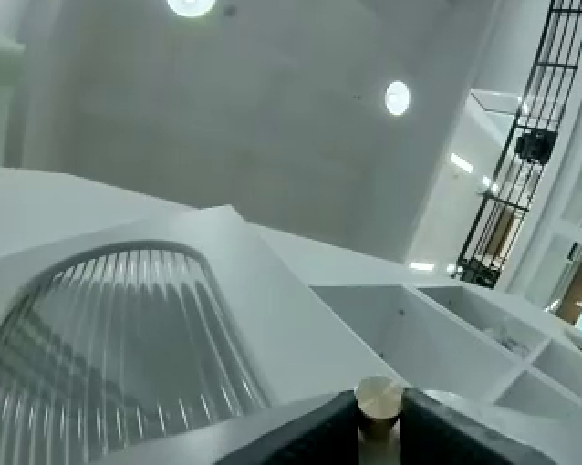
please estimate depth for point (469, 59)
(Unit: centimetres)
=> Approximately 486.3 centimetres.
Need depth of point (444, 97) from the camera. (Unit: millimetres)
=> The camera is 5301 millimetres from point (444, 97).
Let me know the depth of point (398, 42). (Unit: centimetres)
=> About 494.2 centimetres from the camera.
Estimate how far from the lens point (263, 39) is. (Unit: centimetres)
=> Around 427.9 centimetres.
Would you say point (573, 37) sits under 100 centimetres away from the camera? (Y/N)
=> N
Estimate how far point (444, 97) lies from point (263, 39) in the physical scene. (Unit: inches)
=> I'd say 157.1 inches.
